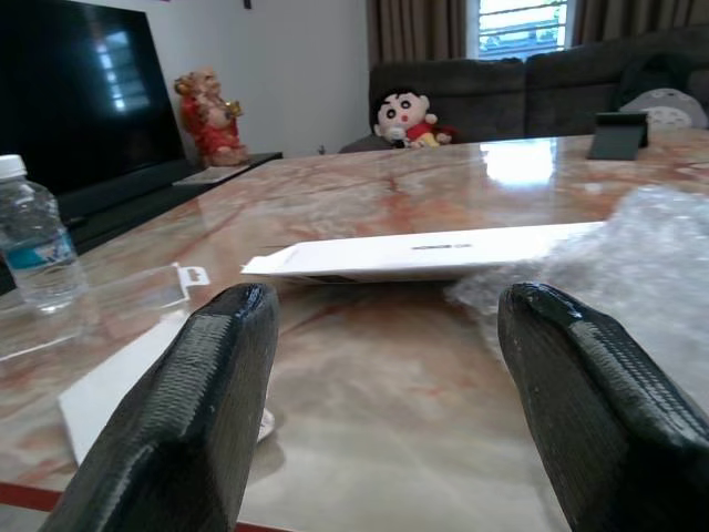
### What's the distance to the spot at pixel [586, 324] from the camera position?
~7.2 centimeters

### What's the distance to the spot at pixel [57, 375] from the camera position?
~31.5 centimeters

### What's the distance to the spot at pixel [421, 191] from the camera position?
~62.3 centimeters

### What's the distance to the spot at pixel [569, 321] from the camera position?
~7.4 centimeters

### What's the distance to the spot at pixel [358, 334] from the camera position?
~30.5 centimeters

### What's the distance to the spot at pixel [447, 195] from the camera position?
~58.5 centimeters

